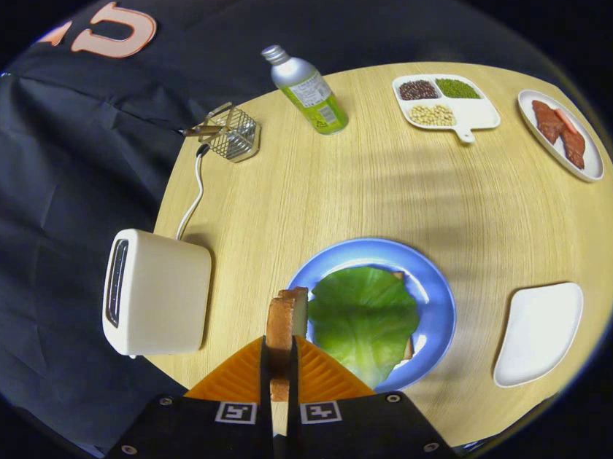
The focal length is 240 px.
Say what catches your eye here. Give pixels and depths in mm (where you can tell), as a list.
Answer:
- wooden tabletop (376, 182): 310 mm
- small wire basket (232, 132)
- white tray (539, 333)
- blue plate (440, 292): 210 mm
- toaster (157, 292): 285 mm
- divided white dish (446, 101): 268 mm

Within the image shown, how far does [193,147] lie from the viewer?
59.7 cm

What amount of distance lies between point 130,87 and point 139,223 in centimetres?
64.5

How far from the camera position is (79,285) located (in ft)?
1.702

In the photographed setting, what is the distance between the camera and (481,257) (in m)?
0.219

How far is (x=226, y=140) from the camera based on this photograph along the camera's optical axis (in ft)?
1.278

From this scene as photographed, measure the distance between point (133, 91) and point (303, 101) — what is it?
0.801m

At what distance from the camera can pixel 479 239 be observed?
0.740ft

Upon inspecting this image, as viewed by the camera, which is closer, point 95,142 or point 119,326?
point 119,326

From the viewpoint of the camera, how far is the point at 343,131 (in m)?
0.362

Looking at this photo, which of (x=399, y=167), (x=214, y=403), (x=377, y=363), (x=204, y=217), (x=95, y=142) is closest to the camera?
(x=214, y=403)

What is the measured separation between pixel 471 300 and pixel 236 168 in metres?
0.474

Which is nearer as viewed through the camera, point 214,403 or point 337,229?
point 214,403

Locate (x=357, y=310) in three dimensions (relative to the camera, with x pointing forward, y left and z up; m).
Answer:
(0.242, -0.058, -0.099)

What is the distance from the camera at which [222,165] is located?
1.613 feet

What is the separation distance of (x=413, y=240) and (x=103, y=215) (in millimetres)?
952

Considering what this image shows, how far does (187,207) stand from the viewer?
20.14 inches

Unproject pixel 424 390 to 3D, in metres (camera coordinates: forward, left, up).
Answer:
(0.191, -0.148, -0.210)
